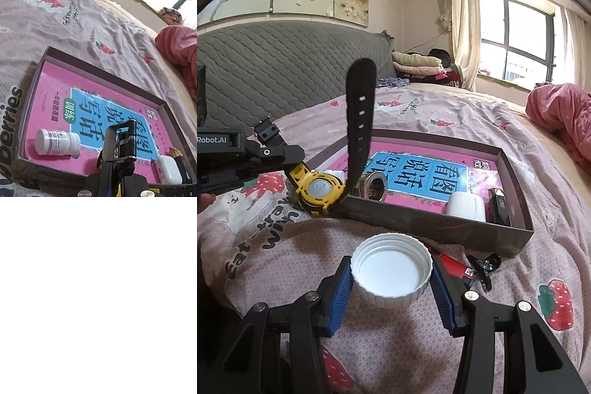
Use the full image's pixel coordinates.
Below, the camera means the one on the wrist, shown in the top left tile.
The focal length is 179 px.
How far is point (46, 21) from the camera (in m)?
0.402
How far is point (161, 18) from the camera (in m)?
2.762
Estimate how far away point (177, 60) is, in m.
1.005
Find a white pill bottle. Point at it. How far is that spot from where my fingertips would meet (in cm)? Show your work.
Where the fingertips would meet: pixel (117, 159), depth ≈ 13.1 cm
White pill bottle: pixel (57, 142), depth ≈ 17.4 cm
Ahead = object depth - fingertip depth = 17.4 - 13.1 = 4.3 cm
Right of the fingertips ≈ -6.1 cm
Down from the fingertips ≈ -0.4 cm
Total distance = √(ahead² + right² + down²) = √(4.3² + (-6.1)² + (-0.4)²) = 7.5 cm
